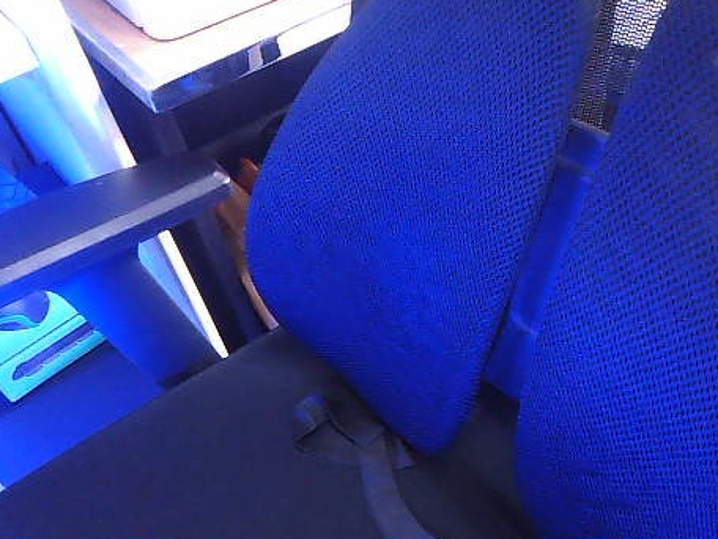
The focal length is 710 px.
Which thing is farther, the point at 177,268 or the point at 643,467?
the point at 177,268

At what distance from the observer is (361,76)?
1.301 feet

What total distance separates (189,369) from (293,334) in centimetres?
10.6

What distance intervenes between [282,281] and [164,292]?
120mm

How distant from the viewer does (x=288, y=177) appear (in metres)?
0.46

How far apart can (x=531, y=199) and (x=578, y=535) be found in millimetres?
192

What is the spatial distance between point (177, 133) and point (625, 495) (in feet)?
1.43

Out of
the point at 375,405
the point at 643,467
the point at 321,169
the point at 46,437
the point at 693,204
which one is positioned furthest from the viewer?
the point at 46,437

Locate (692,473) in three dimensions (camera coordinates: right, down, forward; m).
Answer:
(0.142, 0.087, 0.295)

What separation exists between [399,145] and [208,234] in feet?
0.88

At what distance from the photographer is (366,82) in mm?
396

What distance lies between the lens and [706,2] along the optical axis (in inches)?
9.31

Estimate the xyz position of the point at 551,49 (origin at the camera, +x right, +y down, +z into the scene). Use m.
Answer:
(0.084, -0.095, 0.314)

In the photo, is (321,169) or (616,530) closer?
(616,530)

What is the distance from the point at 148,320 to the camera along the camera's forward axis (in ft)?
1.90

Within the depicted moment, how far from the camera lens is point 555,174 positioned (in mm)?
341

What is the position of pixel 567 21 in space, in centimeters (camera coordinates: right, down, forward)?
(8.8, -10.5, 30.6)

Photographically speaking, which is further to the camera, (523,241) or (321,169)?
(321,169)

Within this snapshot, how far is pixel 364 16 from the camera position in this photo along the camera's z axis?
0.39 meters

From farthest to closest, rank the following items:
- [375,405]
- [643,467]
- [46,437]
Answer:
[46,437] → [375,405] → [643,467]

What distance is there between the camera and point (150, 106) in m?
0.54

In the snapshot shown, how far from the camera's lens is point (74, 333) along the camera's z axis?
2.299ft

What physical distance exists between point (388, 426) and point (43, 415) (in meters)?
0.34
